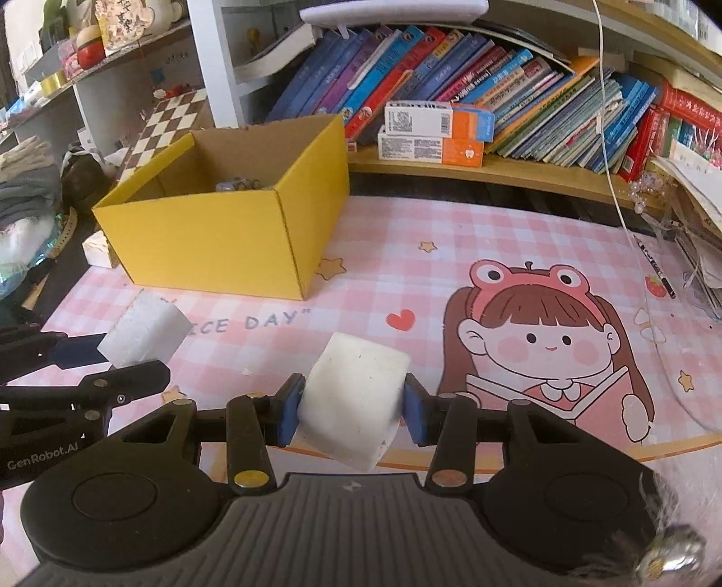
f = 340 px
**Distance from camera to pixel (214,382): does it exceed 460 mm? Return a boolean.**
false

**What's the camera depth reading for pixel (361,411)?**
118 mm

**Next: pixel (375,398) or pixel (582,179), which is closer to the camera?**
pixel (375,398)

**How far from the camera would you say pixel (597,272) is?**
311 mm

